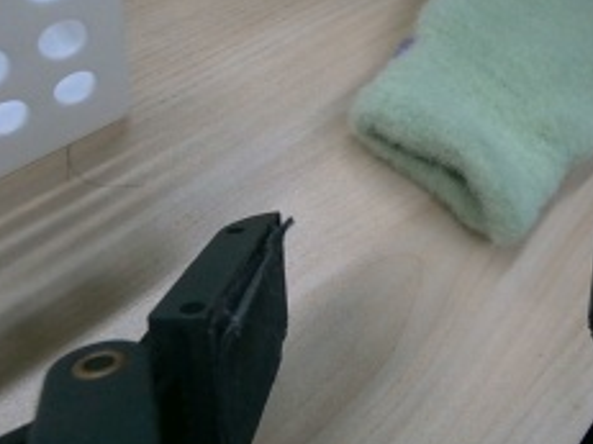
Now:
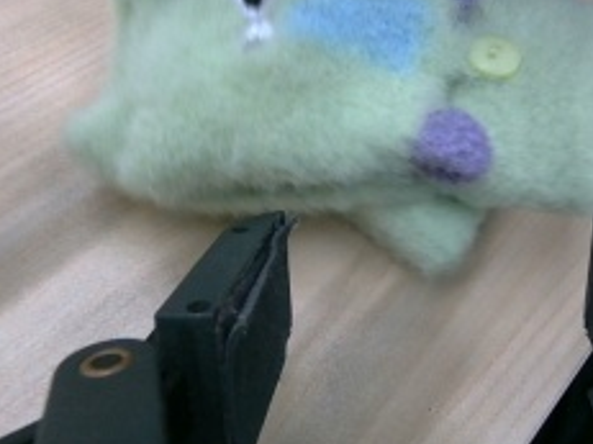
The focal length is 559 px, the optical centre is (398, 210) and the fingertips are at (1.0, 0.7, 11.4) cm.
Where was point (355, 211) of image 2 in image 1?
[451, 188]
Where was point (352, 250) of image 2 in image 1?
[440, 220]
